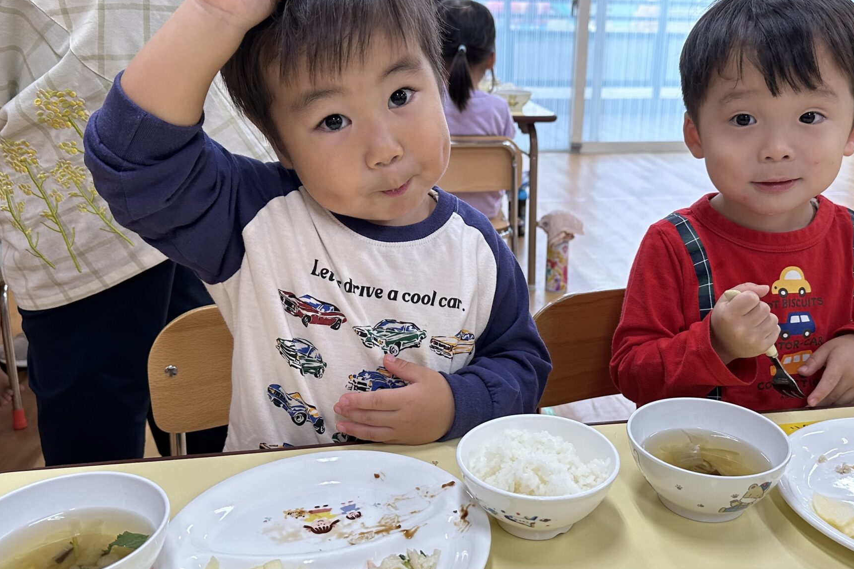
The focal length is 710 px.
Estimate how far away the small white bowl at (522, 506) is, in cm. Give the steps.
Edge pixels: (458, 463), (619, 463)
Physical span: about 14.5 cm
Span in pixels = 619 - 458 = 161 px
Depth = focal length * physical span / span in pixels = 710 * 14.5 / 161 = 63.9 cm
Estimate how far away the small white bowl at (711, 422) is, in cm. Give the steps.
Edge pixels: (632, 455), (790, 455)
Physical span: about 15.6 cm
Span in pixels = 790 - 632 = 158 px
Depth = focal length * physical span / span in pixels = 710 * 15.6 / 158 = 70.1 cm
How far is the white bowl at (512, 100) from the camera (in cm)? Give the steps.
Edge pixels: (493, 93), (531, 93)
Physical span: about 19.8 cm
Span in pixels = 531 - 493 = 38 px
Depth = focal length * physical span / span in pixels = 710 * 19.8 / 38 = 369.9 cm
